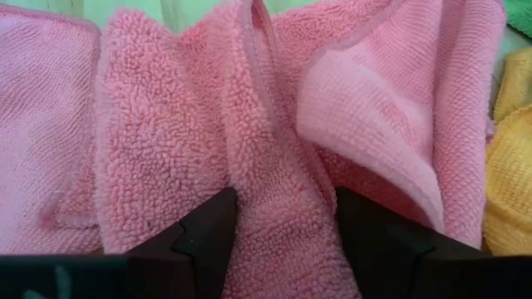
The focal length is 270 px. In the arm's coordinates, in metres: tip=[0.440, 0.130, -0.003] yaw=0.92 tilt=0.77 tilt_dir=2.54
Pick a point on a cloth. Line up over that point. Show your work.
Cloth: pixel (509, 211)
Where the gripper would land: (289, 196)
Error right in the image ≈ 0.077 m
Error up in the image ≈ -0.008 m
Image right, in the arm's axes = (cos(yaw), sin(yaw)) = (cos(0.92), sin(0.92)) = (0.606, 0.796)
Image up, in the arm's axes = (-sin(yaw), cos(yaw)) = (-0.796, 0.606)
Move = error right × image right + error up × image up = 0.077 × (0.606, 0.796) + (-0.008) × (-0.796, 0.606) = (0.053, 0.056) m
Target = tip + move = (0.440, 0.130) + (0.053, 0.056) = (0.493, 0.186) m
Distance to move = √(0.053² + 0.056²) = 0.077 m
Lined up to begin with (within 0.02 m)? 0.077 ≥ 0.02, so no
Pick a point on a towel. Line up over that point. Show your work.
Towel: pixel (48, 45)
Where the gripper would land: (289, 196)
Error right in the image ≈ -0.126 m
Error up in the image ≈ 0.081 m
Image right, in the arm's axes = (cos(yaw), sin(yaw)) = (cos(0.92), sin(0.92)) = (0.606, 0.796)
Image up, in the arm's axes = (-sin(yaw), cos(yaw)) = (-0.796, 0.606)
Move = error right × image right + error up × image up = -0.126 × (0.606, 0.796) + 0.081 × (-0.796, 0.606) = (-0.141, -0.051) m
Target = tip + move = (0.440, 0.130) + (-0.141, -0.051) = (0.299, 0.079) m
Distance to move = √((-0.141)² + (-0.051)²) = 0.150 m
Lined up to begin with (within 0.02 m)? 0.150 ≥ 0.02, so no
